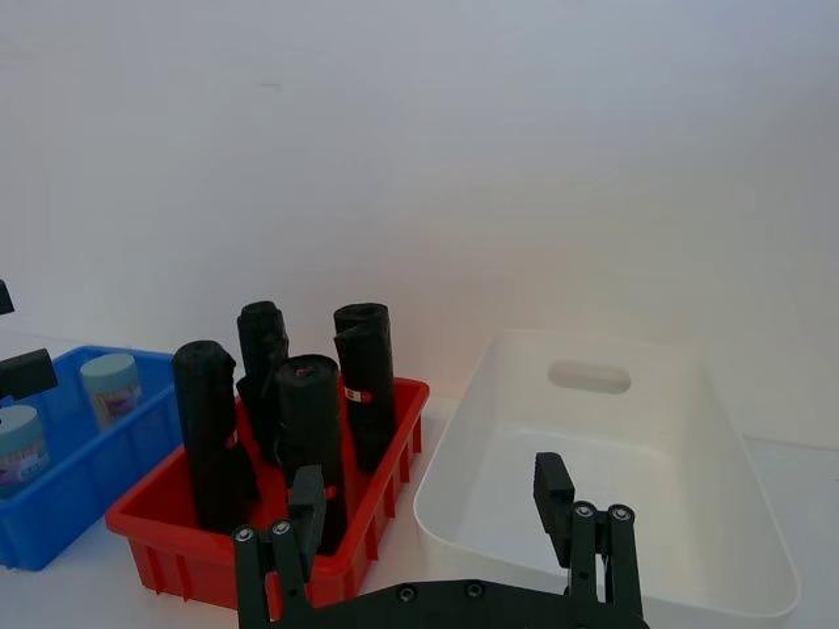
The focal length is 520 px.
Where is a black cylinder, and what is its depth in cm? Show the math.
Pixel: (223, 477)
Endpoints: (183, 442), (235, 433)
Apparent size = sqrt((235 - 183)^2 + (442 - 433)^2) = 53 px
Real size: about 3.7 cm
Distance = focal length * real size / apparent size = 520 * 3.7 / 53 = 36.3 cm
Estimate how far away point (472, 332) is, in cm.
58.8
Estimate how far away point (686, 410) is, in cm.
46.8
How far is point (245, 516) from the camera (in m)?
0.425
